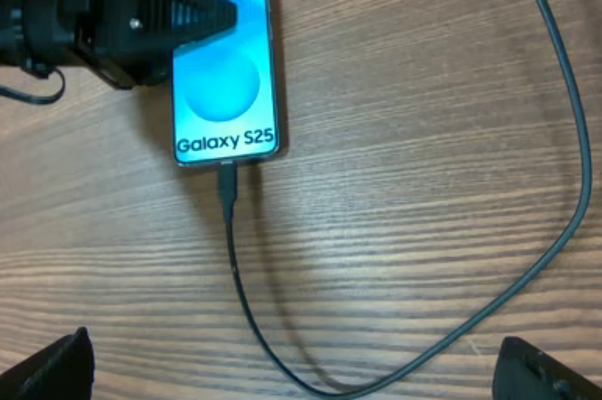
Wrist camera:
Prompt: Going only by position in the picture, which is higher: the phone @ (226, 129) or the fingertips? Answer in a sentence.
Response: In the picture, the phone @ (226, 129) appears higher than the fingertips.

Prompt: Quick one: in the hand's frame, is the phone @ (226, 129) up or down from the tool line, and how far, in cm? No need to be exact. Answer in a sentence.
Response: The TCP, moving up or down in the gripper's own frame to center on the phone @ (226, 129), needs to go 4 cm down.

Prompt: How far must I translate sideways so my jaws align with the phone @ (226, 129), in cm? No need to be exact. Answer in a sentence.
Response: Compared with the fingertips, the phone @ (226, 129) sits off to the side by 4 cm left.

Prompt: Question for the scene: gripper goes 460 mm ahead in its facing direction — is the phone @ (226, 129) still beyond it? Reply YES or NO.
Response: NO

